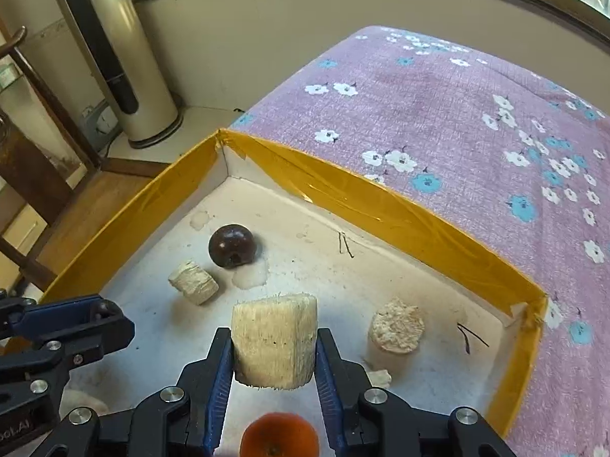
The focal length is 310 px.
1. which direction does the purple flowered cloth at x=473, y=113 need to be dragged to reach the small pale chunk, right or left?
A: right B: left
B
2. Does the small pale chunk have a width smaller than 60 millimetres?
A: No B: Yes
B
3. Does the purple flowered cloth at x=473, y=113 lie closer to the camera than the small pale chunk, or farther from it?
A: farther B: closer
A
